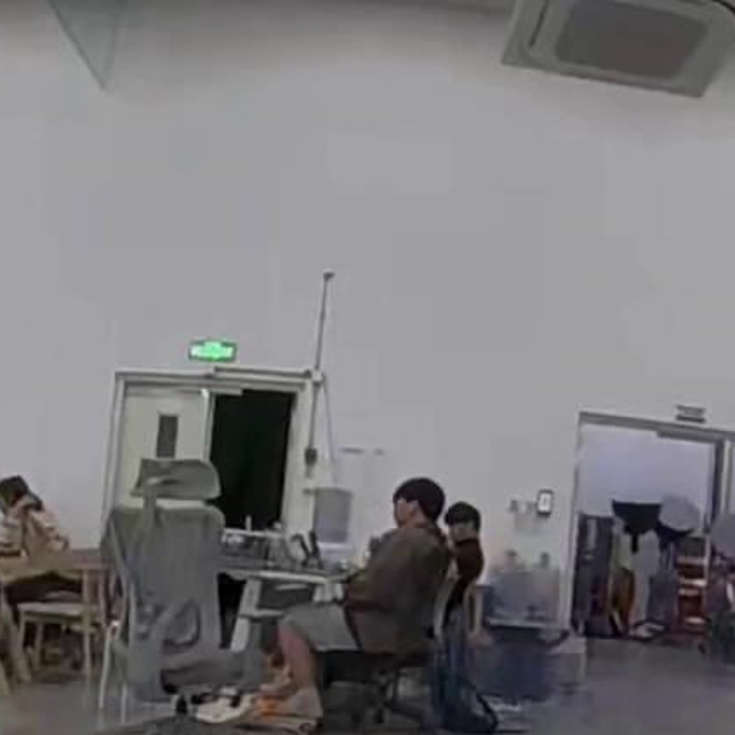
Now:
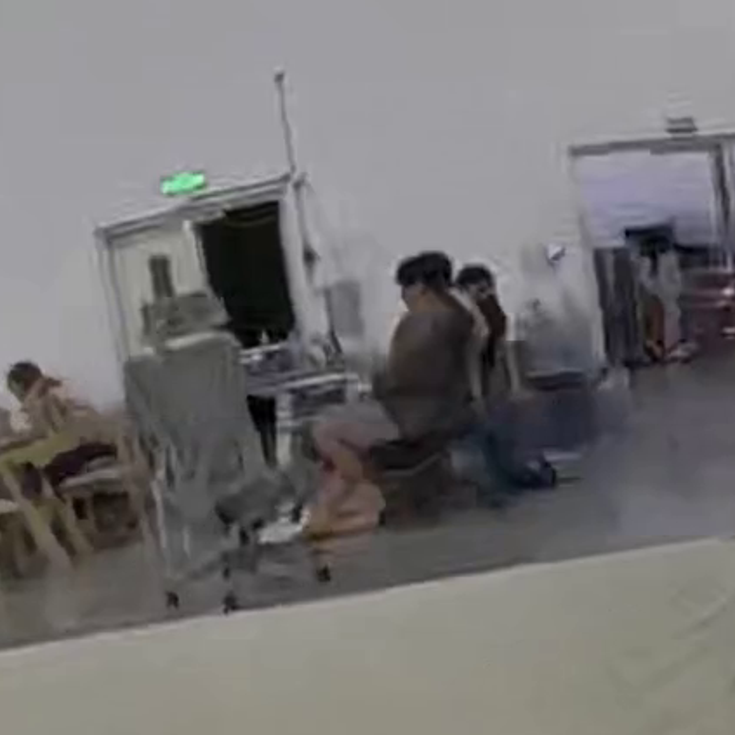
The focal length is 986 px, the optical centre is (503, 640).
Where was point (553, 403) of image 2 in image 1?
[509, 654]
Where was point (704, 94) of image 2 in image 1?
[719, 390]
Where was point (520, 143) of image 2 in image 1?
[536, 396]
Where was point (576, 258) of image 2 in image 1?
[562, 518]
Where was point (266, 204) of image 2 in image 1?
[284, 394]
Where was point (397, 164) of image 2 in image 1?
[416, 390]
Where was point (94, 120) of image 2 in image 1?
[147, 266]
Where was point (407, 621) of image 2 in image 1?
out of view
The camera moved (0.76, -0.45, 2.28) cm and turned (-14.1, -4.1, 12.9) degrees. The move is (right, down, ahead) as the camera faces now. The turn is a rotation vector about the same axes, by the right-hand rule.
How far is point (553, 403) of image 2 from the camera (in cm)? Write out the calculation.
Same point in image 1: (509, 654)
Lens distortion: small
With the camera's turn undone = (509, 654) rotated by (14.1, 4.1, -12.9) degrees = (556, 399)
Disparity in y = 399 - 403 = -4 px, too small to triangulate
Depth by eye ≈ 606.9 cm
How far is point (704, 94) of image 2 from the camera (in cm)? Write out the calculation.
Same point in image 1: (719, 390)
Lens distortion: too large to triangulate
Depth by eye ≈ 645.8 cm
